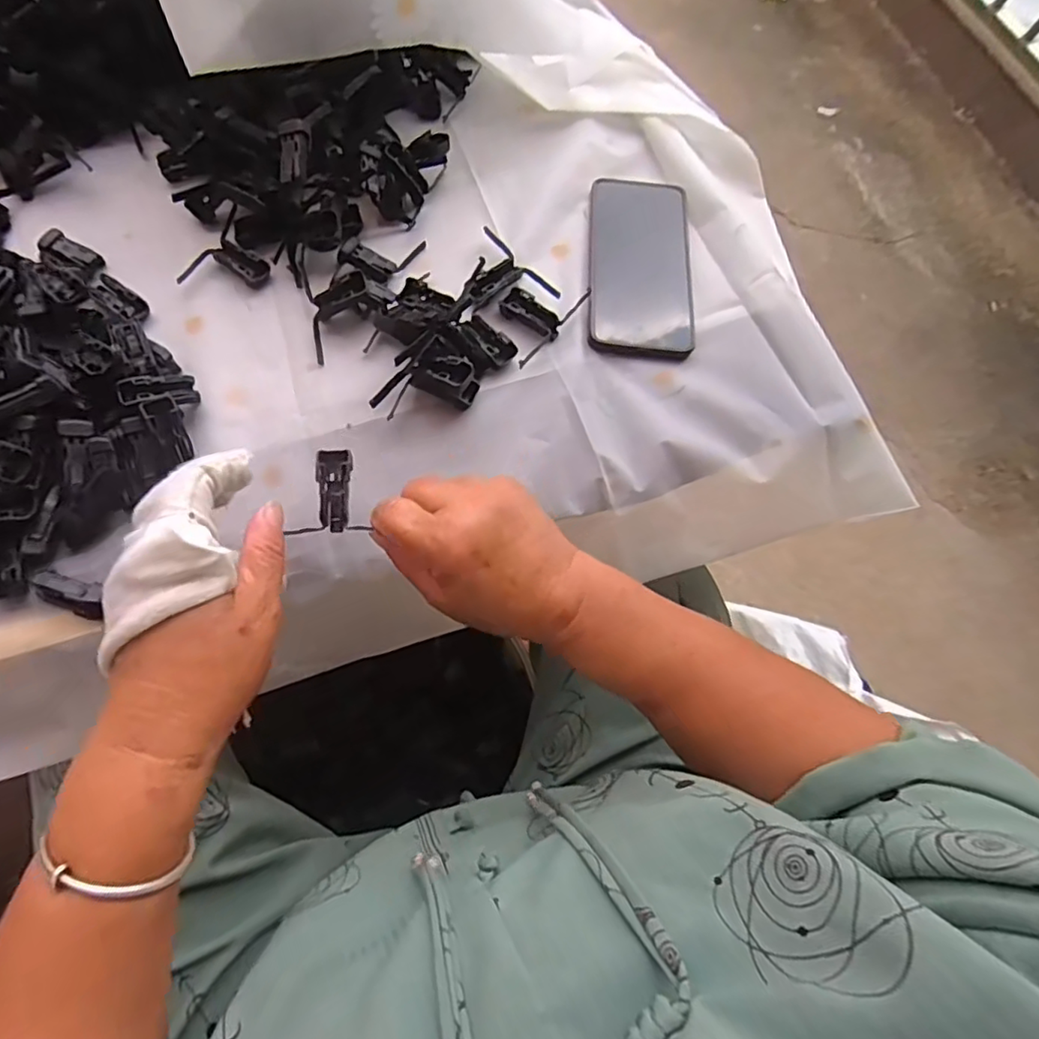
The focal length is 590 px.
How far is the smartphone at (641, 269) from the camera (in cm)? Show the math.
Edges: (642, 181), (642, 358)
Real span across the view ~ 13.9 cm
Apparent span = 358 - 181 = 177 px
Distance from the camera = focal length * real span / apparent span = 590 * 13.9 / 177 = 46.3 cm
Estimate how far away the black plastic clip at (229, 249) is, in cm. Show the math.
Edges: (176, 278), (270, 278)
Real span across the view ~ 7.2 cm
Apparent span = 270 - 176 = 94 px
Distance from the camera = focal length * real span / apparent span = 590 * 7.2 / 94 = 45.2 cm
